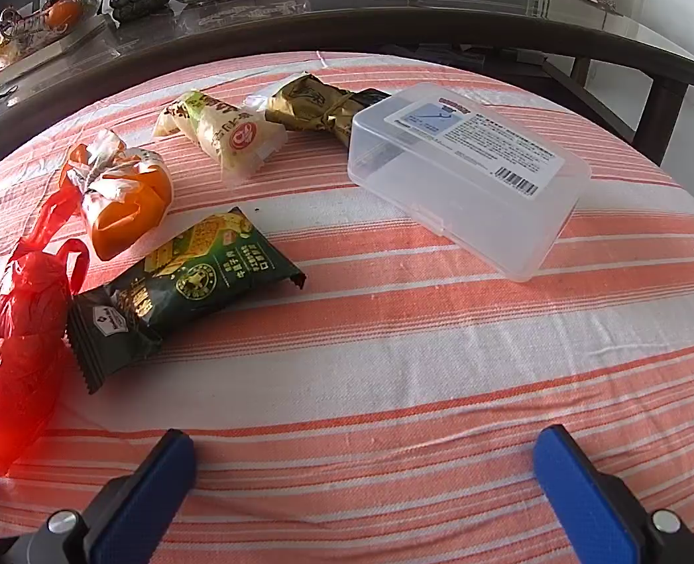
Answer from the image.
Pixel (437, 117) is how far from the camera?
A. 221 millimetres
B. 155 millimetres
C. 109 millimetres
B
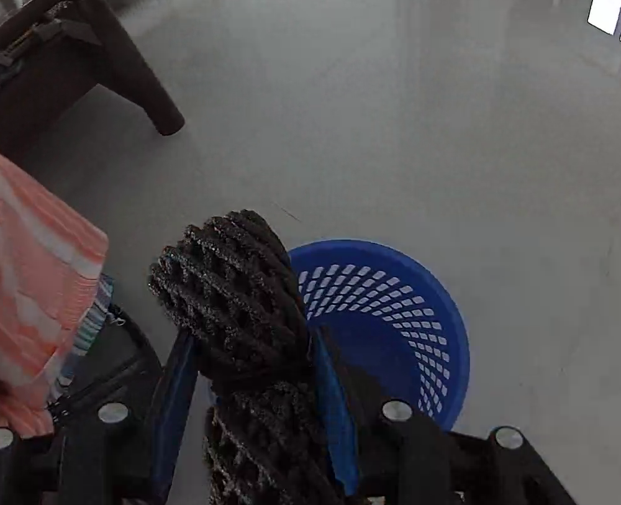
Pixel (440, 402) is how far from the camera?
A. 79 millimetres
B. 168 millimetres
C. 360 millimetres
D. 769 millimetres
C
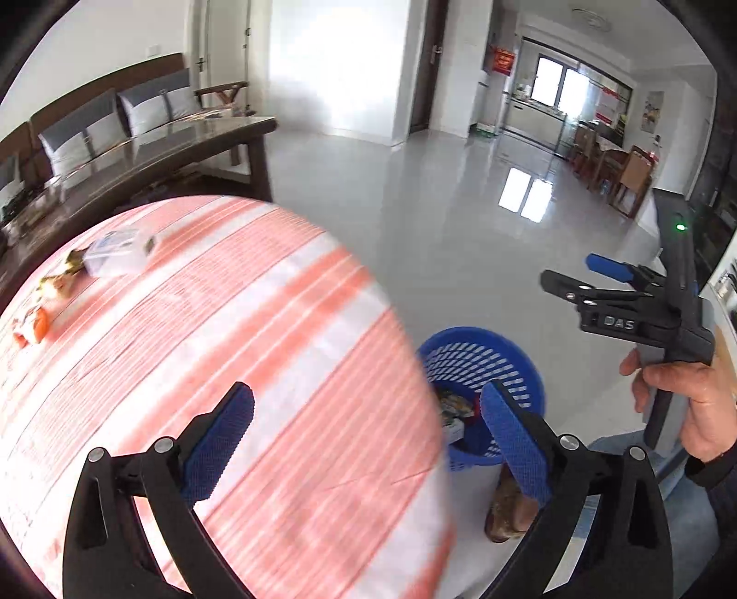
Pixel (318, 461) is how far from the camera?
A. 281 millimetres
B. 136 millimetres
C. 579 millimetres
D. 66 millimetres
B
